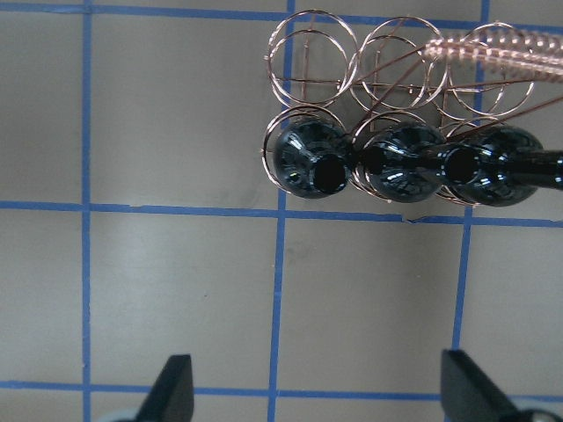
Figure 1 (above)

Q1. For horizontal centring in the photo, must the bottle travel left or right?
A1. left

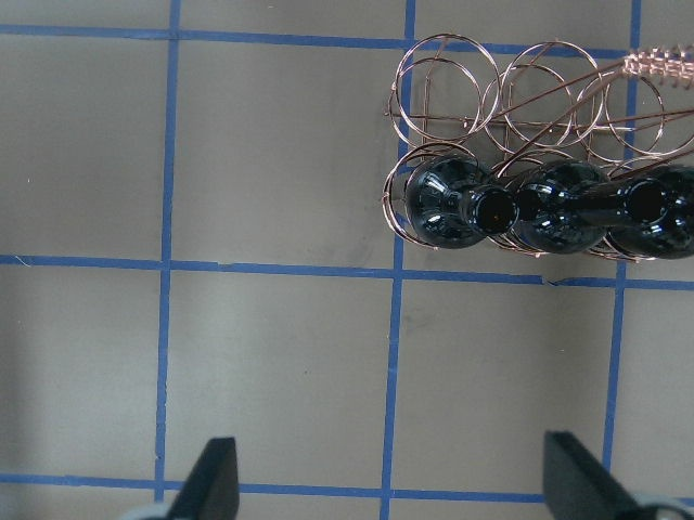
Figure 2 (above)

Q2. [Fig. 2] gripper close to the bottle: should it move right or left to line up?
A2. right

